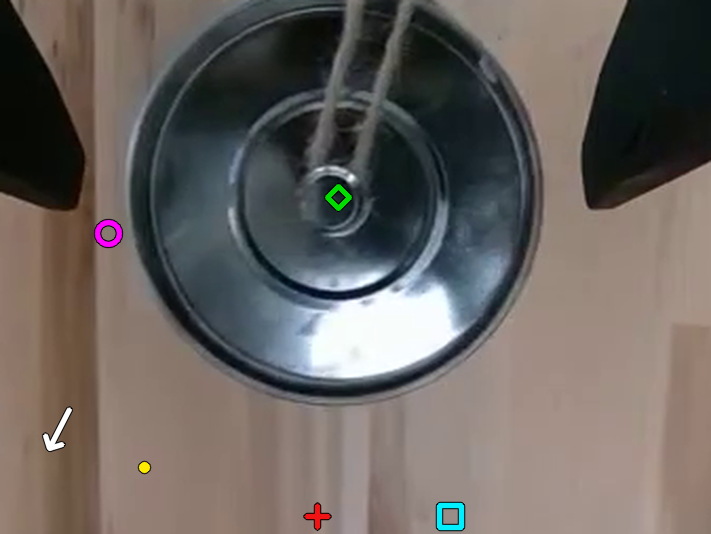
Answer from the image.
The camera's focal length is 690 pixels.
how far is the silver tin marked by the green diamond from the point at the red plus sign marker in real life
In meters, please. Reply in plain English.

Approximately 0.134 m.

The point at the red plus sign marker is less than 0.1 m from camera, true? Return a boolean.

False

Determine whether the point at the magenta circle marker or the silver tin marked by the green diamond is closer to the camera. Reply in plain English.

The silver tin marked by the green diamond is in front.

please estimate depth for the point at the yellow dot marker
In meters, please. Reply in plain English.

0.223 m or so.

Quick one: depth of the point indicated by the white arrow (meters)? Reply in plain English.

Somewhere near 0.224 m.

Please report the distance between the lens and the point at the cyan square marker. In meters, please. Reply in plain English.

0.220 m from the camera.

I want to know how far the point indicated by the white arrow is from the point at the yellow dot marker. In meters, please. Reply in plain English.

I get 0.032 m.

